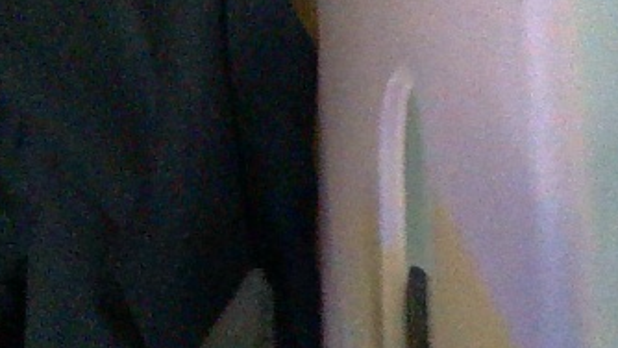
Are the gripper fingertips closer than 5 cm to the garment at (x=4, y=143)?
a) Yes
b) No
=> b
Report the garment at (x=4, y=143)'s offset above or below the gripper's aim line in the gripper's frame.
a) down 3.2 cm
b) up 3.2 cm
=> a
